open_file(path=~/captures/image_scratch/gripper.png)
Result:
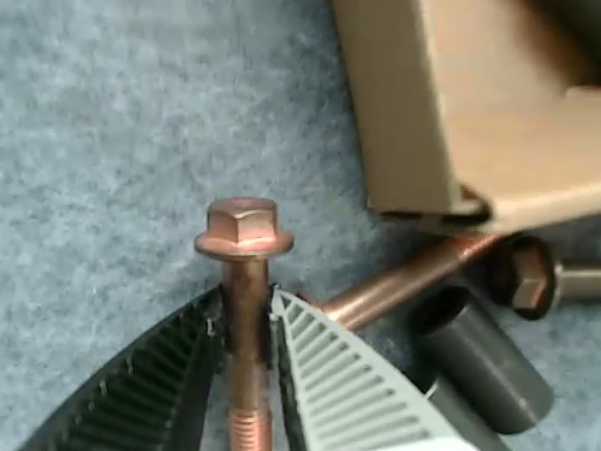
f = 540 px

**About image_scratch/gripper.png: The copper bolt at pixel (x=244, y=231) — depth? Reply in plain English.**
About 4.4 inches from the camera.

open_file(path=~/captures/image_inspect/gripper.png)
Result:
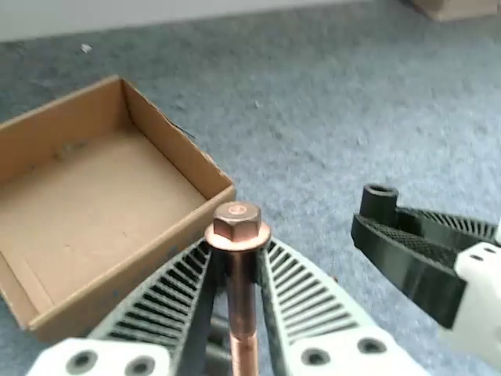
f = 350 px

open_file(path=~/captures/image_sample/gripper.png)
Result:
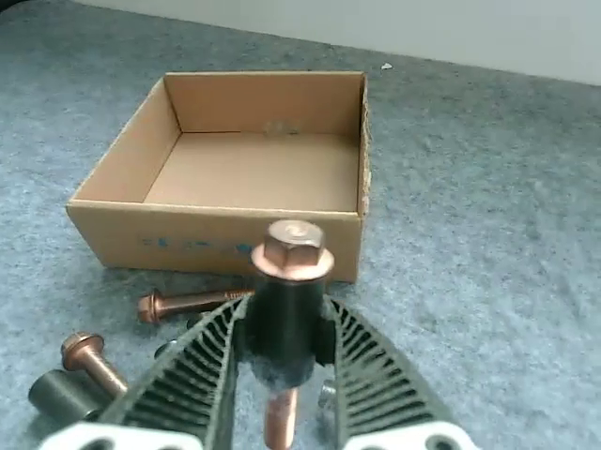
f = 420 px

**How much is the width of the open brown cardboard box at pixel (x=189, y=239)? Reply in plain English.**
6.3 inches or so.

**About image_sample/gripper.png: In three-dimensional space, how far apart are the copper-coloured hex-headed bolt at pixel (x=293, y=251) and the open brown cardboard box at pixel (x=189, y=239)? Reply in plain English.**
They're about 5.7 inches apart.

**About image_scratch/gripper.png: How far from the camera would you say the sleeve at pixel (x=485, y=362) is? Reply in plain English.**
5.1 inches or so.

